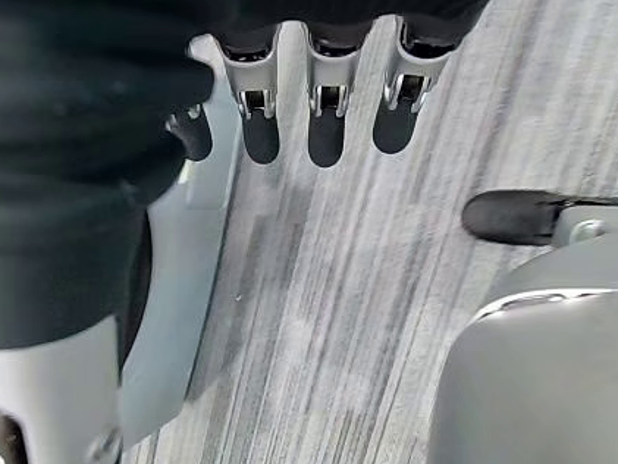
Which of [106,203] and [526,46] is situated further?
[526,46]

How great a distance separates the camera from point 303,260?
655 millimetres

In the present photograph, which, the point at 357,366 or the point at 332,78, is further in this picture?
the point at 357,366

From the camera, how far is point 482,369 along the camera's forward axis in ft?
0.461

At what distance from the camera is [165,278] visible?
22.46 inches

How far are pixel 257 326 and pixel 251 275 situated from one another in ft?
0.261

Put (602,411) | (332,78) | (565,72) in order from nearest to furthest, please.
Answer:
(602,411) < (332,78) < (565,72)

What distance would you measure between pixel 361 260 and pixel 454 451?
50.3 cm

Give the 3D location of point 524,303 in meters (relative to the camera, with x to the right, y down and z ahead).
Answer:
(0.076, 0.025, 0.166)

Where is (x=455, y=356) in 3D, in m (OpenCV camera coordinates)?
(0.051, 0.043, 0.160)

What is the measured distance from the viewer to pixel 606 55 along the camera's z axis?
1.713ft

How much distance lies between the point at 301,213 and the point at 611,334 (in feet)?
1.732

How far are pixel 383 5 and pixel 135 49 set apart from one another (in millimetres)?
52

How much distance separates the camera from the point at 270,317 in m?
0.683

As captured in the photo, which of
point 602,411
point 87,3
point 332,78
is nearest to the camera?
point 87,3

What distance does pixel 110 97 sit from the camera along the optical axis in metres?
0.055

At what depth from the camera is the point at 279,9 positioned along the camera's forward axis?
0.083 m

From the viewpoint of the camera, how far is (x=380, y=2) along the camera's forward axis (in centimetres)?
8.9

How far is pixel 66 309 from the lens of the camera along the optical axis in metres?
0.064

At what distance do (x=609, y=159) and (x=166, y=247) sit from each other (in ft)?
1.668

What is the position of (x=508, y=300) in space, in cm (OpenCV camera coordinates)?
(7.4, 2.6, 17.4)

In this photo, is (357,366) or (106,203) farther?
(357,366)

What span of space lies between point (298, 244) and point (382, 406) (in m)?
0.253
